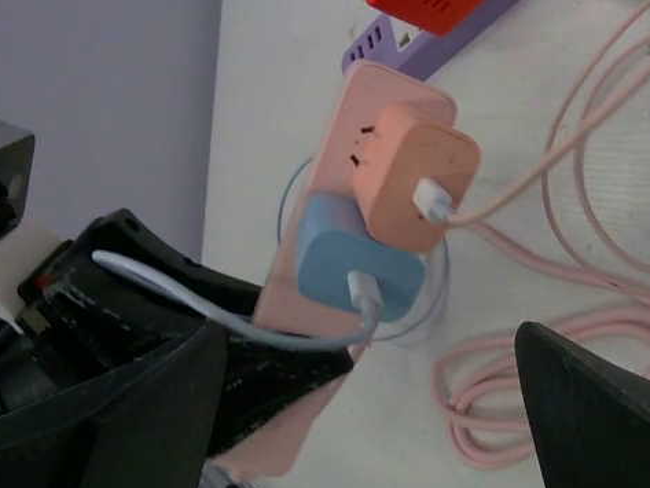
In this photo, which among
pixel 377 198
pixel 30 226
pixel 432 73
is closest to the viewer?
pixel 377 198

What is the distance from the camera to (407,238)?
17.8 centimetres

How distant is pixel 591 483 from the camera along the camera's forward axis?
9.3 cm

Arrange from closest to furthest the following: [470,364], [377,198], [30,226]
[377,198] → [30,226] → [470,364]

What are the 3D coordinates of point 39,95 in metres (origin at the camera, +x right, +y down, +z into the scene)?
(-0.321, -0.167, 0.646)

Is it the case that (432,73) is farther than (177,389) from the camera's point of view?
Yes

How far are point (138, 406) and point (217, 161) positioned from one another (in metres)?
0.626

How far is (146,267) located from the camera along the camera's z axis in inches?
9.32

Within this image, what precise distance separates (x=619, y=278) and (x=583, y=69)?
116mm

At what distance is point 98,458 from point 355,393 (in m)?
0.376

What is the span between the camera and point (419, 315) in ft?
1.261

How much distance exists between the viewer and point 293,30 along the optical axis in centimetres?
55.7

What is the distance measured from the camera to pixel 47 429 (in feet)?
0.260

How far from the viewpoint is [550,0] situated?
30.8 cm

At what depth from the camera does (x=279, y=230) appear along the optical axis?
0.562 meters

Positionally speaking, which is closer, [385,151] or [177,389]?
[177,389]

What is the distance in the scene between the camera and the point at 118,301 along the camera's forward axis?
0.211 metres

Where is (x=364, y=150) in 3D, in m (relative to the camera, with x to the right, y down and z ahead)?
(0.015, -0.034, 0.200)

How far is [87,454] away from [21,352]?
171mm

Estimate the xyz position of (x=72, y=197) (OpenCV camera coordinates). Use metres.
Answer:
(-0.300, -0.055, 0.675)

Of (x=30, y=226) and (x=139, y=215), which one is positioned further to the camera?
(x=139, y=215)

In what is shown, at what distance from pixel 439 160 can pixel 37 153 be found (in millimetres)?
607

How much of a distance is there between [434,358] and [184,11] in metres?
0.578
